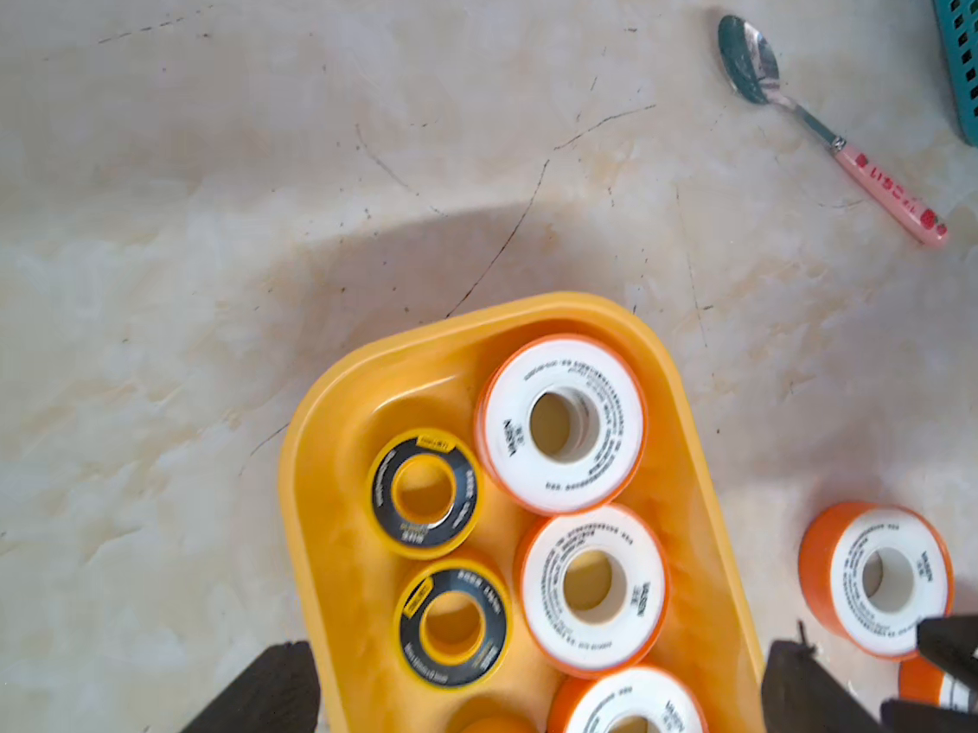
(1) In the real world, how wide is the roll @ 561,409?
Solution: 7.0 centimetres
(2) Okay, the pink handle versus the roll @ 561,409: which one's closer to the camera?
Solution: the roll
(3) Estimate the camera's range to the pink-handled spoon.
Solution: 32.0 centimetres
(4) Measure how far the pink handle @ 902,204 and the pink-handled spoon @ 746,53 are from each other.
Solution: 11.9 centimetres
